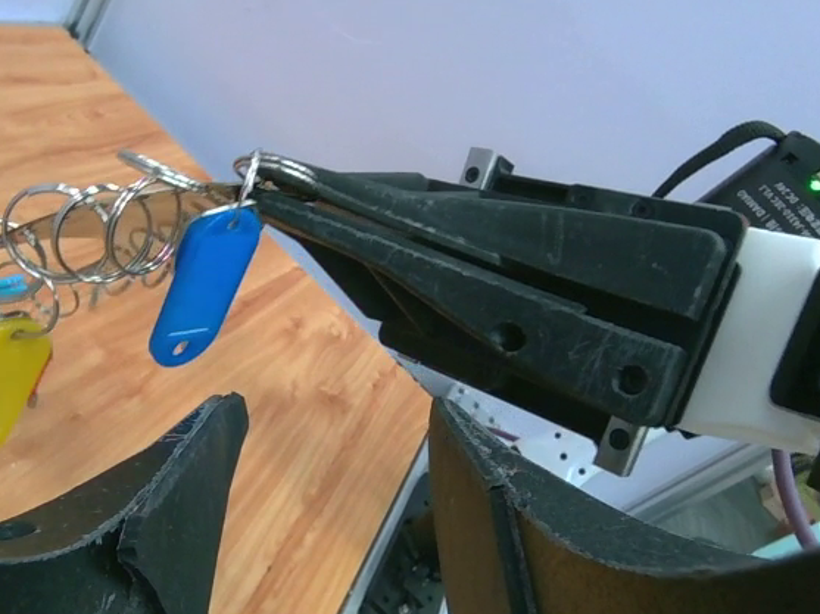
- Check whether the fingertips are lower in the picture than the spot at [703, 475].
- No
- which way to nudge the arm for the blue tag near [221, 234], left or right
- Left
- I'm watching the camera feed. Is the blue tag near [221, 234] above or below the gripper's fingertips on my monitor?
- Above
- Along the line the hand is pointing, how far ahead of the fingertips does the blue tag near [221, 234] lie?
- Around 4 centimetres
